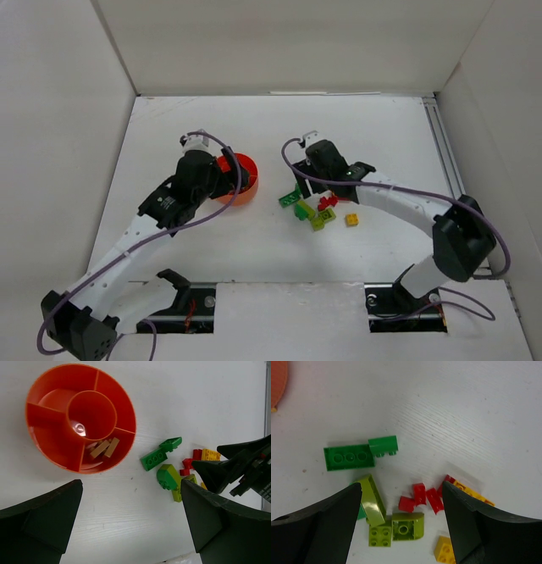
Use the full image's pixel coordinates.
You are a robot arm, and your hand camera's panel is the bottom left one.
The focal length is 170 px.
Is the yellow brick @ (x=210, y=455) beyond where the jaws end up after a 12 inches advance along their pointing direction? True or false?

false

Along the approach axis only, how far from the fingertips to the orange-red divided bowl @ (x=55, y=433)?

about 5.2 inches

For alignment with the orange-red divided bowl @ (x=55, y=433), what lateral step should the arm take?

left by 5.1 inches

Quick one: is the yellow brick @ (x=210, y=455) leftward of the tool tip? True or false?

false

